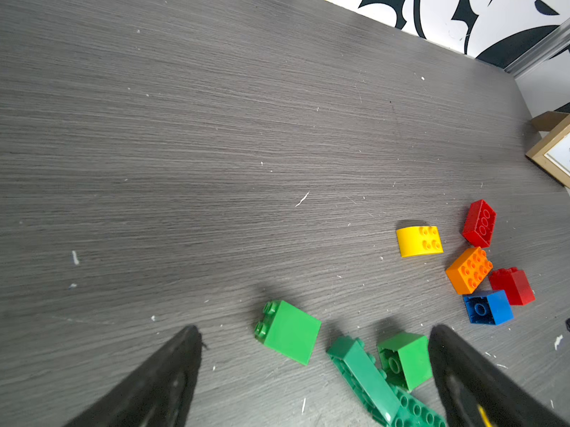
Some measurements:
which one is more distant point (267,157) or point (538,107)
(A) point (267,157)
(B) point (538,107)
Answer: B
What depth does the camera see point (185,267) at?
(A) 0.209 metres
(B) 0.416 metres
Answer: A
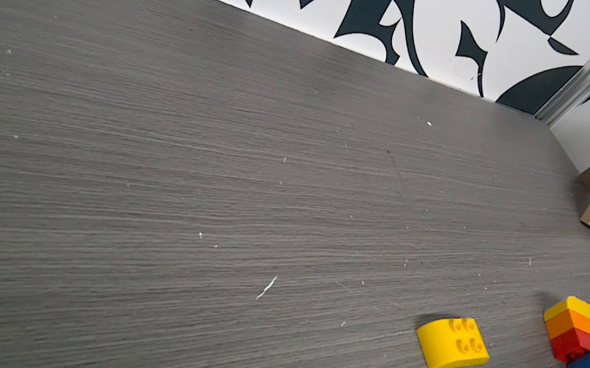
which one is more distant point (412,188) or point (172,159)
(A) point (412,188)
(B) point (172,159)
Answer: A
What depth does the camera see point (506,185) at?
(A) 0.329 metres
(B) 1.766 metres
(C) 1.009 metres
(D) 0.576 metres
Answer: D
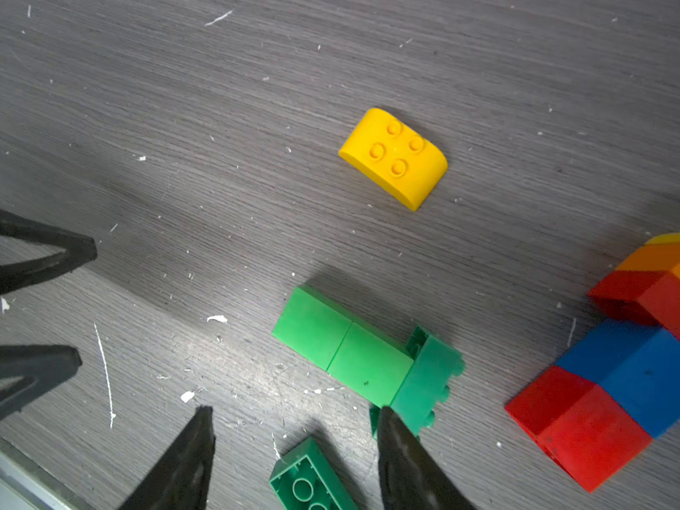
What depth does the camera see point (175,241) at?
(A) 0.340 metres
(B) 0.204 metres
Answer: B
